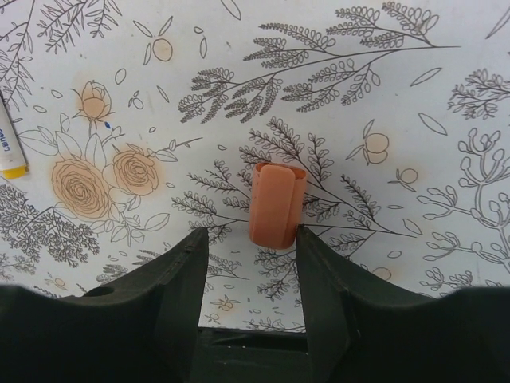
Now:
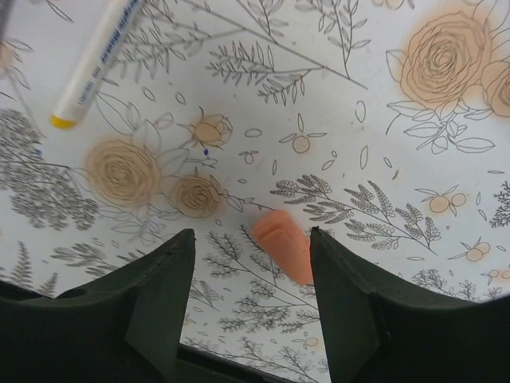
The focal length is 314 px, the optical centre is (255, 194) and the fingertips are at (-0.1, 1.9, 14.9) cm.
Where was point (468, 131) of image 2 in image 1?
out of view
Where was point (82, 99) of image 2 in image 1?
[6, 146]
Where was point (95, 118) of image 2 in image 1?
[32, 155]
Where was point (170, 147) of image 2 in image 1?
[84, 141]
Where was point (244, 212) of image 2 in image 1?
[179, 160]
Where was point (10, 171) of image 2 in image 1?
[33, 231]
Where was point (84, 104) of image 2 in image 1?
[12, 149]
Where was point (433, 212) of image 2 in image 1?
out of view
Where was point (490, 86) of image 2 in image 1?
out of view
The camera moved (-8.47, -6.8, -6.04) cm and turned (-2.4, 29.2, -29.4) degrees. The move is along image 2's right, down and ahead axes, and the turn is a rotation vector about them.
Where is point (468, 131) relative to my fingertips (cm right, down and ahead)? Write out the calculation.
In image 1: out of view, so can't triangulate
Depth by eye ≈ 16.1 cm
Right of the camera ≈ 11.1 cm
Down from the camera ≈ -3.3 cm
Offset = (right, down, depth) − fingertips = (11.1, -3.3, 16.1) − (-0.1, 1.9, 14.9) = (11.2, -5.2, 1.2) cm
Is that point where the fingertips would close? no
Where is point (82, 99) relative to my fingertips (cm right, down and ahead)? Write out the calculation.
In image 1: (6, 146)
Lens distortion: small
With the camera's turn undone = (6, 146) rotated by (2.4, -29.2, 29.4) degrees = (-346, -213)
Shift in x = -346 − 82 = -428 px
Pixels from centre = -346 − 255 = -601 px
Depth = (focal length × move right − pixels from centre × move ahead) / shift = (314 × (-8.47) − (-601) × (-6.04)) / (-428) = (-2659.58 − 3630.04) / (-428) = -6289.62 / (-428) = 14.7 cm
Right of the camera = (x − centre x) × depth / focal length = (82 − 255) × 14.7 / 314 = -8.1 cm
Down from the camera = (y − centre y) × depth / focal length = (99 − 194) × 14.7 / 314 = -4.4 cm
Offset = (right, down, depth) − fingertips = (-8.1, -4.4, 14.7) − (-0.1, 1.9, 14.9) = (-8.0, -6.3, -0.2) cm
Is that point where the fingertips would close? no
